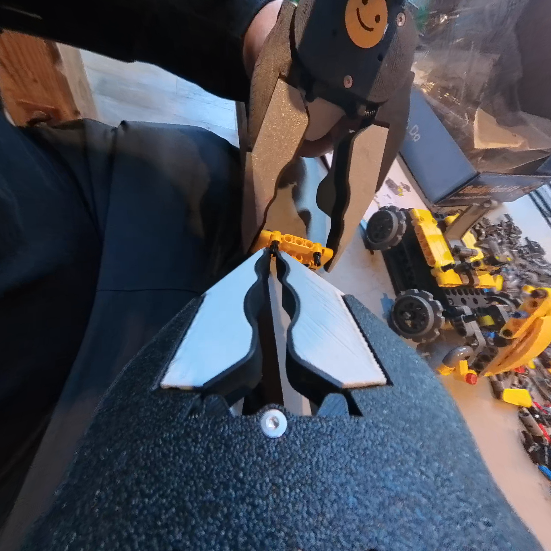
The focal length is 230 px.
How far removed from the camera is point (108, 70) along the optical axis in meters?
1.064

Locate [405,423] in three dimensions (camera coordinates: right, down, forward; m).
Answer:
(0.031, 0.036, 0.056)

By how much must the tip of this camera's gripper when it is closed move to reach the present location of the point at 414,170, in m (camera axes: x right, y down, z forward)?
(0.187, -0.127, 0.157)

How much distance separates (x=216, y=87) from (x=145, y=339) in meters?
0.244

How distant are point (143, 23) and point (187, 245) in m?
0.186

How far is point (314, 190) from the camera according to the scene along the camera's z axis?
0.229 metres

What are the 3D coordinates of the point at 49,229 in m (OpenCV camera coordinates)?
(-0.140, -0.028, 0.143)

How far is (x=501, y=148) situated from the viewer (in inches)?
10.46

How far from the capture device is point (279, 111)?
0.131m

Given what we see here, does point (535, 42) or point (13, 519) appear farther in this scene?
point (535, 42)

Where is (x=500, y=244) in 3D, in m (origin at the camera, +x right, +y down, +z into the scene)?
(0.311, -0.043, 0.320)

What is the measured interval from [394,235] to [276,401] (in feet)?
0.524

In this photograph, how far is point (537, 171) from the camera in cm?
31.4

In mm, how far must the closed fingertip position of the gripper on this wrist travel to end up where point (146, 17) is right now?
226

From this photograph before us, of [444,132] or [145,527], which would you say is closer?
[145,527]

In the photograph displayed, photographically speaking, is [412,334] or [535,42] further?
[535,42]

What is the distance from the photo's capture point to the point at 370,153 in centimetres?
15.1

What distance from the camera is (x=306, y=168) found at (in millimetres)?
237

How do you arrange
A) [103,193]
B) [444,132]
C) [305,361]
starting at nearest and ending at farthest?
[305,361] → [103,193] → [444,132]

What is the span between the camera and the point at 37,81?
615 millimetres

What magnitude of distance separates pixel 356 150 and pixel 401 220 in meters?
0.078

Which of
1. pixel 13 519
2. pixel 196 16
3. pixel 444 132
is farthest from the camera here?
pixel 444 132

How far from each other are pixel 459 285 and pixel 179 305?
0.250 meters

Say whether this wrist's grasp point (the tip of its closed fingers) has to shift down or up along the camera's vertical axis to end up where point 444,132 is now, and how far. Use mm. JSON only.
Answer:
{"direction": "up", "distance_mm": 154}

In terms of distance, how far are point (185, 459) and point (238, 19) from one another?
258 millimetres

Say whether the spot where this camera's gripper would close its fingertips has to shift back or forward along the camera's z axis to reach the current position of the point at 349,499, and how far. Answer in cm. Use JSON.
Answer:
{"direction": "back", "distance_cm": 11.2}

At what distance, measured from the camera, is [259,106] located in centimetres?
12.8
